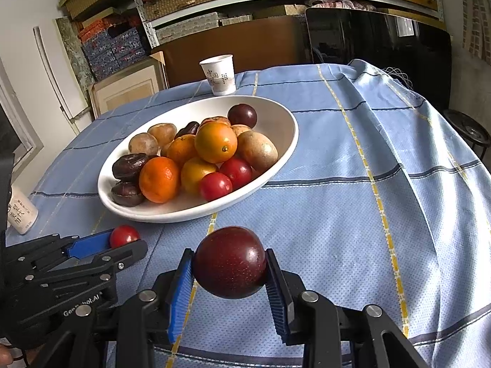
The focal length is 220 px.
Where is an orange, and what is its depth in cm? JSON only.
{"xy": [159, 178], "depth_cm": 20.0}
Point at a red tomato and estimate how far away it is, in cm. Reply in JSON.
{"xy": [215, 185], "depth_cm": 17.9}
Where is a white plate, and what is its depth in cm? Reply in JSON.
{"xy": [277, 122], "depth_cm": 26.6}
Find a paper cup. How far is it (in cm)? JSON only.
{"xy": [219, 69], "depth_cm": 40.3}
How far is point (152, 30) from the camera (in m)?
1.01
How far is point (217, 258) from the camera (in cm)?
10.4
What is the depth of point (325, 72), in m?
0.44
